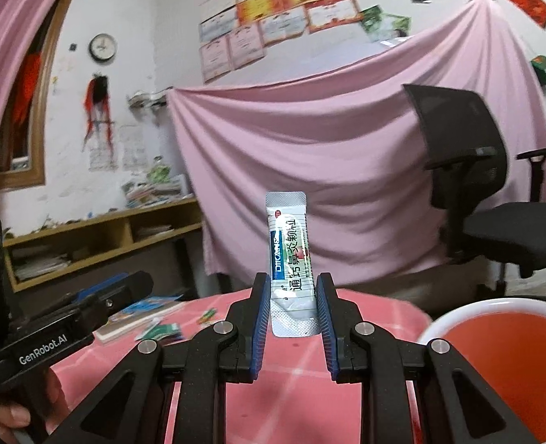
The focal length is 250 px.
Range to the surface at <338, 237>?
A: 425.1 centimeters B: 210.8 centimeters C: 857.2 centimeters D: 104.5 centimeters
D: 104.5 centimeters
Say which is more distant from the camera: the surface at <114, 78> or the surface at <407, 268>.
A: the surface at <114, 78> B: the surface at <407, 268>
A: the surface at <114, 78>
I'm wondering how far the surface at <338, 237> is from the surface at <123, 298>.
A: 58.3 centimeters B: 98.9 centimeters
B: 98.9 centimeters
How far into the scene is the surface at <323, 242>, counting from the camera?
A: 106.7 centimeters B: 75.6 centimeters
A: 106.7 centimeters
